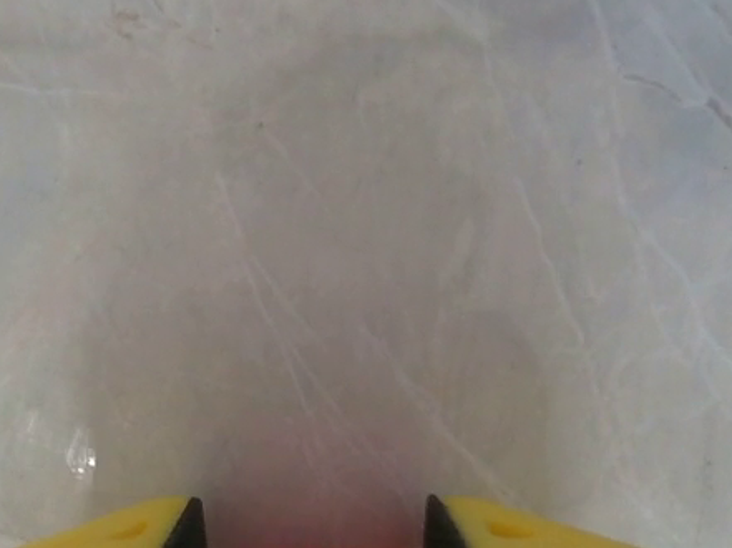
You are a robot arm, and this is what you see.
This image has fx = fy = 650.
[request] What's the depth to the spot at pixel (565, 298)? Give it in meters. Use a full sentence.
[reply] The range from the camera to the spot at pixel (565, 298) is 0.090 meters.
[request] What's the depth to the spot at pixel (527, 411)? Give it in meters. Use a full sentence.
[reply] The range from the camera to the spot at pixel (527, 411) is 0.093 meters.
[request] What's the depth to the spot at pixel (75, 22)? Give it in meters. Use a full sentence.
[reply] The range from the camera to the spot at pixel (75, 22) is 0.079 meters.
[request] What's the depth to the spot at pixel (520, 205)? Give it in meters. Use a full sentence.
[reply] The range from the camera to the spot at pixel (520, 205) is 0.088 meters.
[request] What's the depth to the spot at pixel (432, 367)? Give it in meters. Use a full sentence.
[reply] The range from the camera to the spot at pixel (432, 367) is 0.091 meters.
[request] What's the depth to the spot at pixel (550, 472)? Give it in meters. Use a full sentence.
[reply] The range from the camera to the spot at pixel (550, 472) is 0.095 meters.
